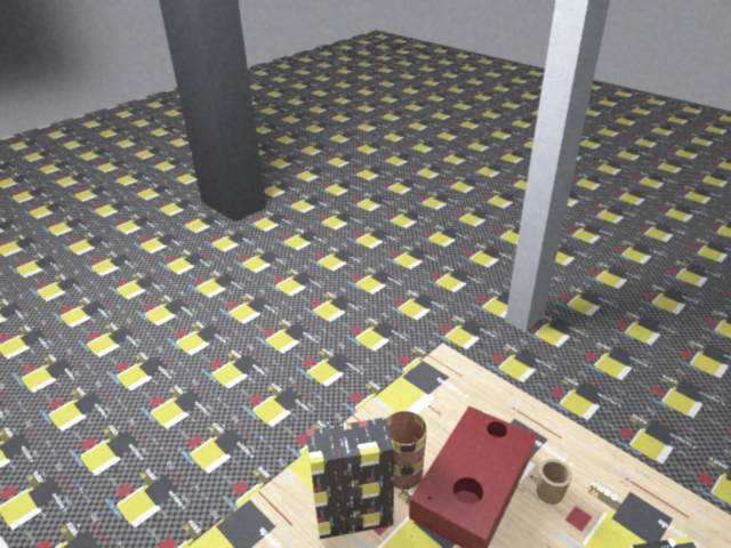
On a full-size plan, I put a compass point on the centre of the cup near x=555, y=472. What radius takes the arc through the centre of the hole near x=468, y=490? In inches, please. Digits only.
5
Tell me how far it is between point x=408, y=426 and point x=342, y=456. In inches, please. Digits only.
7
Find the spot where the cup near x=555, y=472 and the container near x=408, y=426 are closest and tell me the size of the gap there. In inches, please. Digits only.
6
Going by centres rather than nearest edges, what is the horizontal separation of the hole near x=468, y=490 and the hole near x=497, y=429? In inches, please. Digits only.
5
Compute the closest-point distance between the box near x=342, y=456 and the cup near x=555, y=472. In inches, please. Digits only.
8
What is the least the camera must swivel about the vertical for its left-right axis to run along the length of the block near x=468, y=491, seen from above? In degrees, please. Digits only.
58
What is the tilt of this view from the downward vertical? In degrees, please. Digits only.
54
